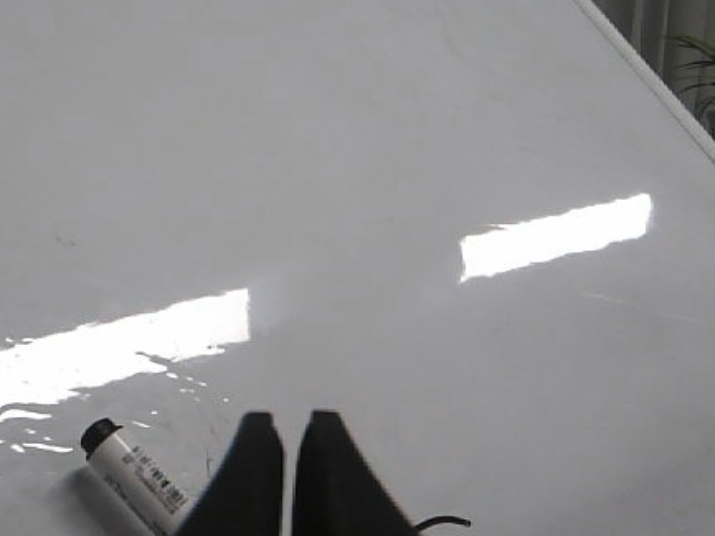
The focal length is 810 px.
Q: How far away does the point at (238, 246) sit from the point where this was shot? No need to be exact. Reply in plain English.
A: Approximately 37 centimetres.
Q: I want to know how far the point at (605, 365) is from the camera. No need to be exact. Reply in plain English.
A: The depth is 45 centimetres.
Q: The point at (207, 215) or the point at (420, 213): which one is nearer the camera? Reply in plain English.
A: The closer one is the point at (207, 215).
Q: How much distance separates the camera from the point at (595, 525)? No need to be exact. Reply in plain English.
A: It's about 38 centimetres away.
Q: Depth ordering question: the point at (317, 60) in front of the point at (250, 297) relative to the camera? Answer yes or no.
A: no
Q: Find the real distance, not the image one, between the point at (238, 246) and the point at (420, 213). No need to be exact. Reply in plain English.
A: 12 centimetres
